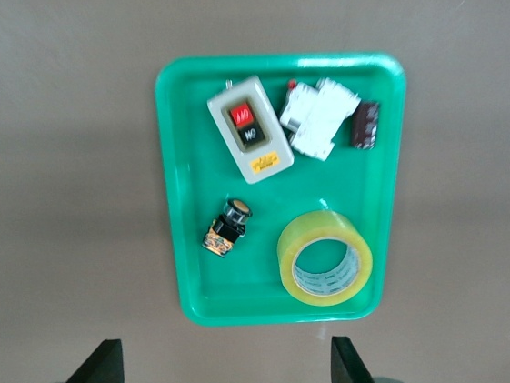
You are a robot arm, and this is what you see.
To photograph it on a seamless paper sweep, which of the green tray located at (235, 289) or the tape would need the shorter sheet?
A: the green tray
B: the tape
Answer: B
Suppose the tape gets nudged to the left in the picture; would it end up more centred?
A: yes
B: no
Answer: A
